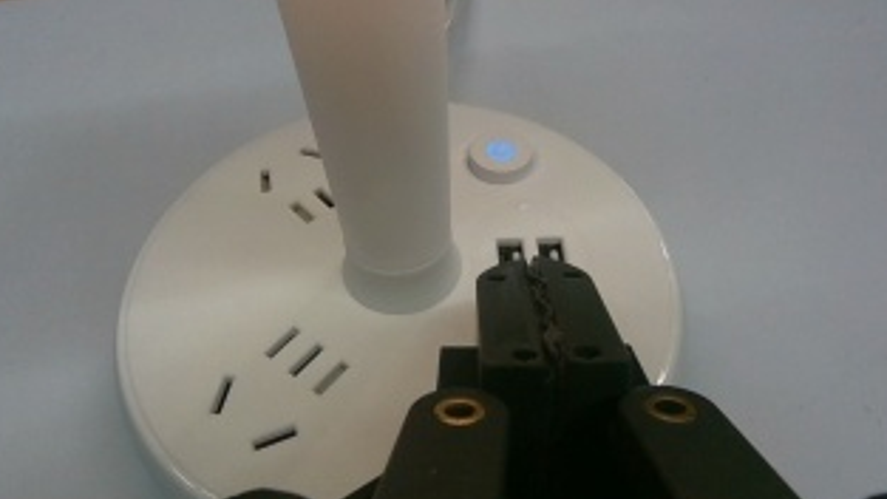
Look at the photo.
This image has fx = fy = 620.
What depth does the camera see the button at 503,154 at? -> approx. 0.146 metres
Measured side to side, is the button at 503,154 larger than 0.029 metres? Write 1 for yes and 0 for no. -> 0
